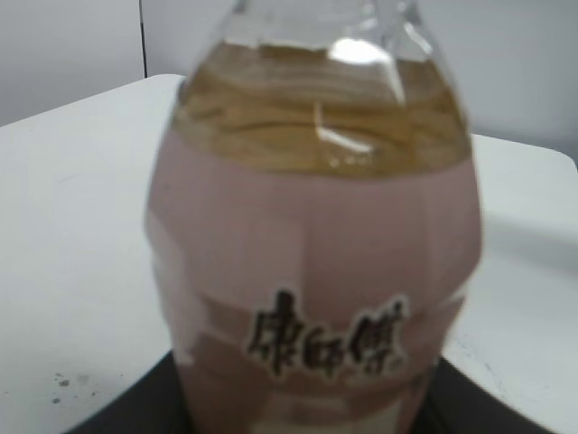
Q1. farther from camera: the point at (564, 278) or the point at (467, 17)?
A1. the point at (467, 17)

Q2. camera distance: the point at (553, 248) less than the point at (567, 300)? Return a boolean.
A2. false

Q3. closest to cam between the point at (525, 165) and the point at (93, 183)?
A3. the point at (93, 183)

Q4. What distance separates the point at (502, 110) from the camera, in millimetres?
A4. 560 mm

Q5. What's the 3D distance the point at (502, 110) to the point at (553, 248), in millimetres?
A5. 244 mm

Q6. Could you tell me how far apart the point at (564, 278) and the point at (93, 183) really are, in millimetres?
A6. 405 mm

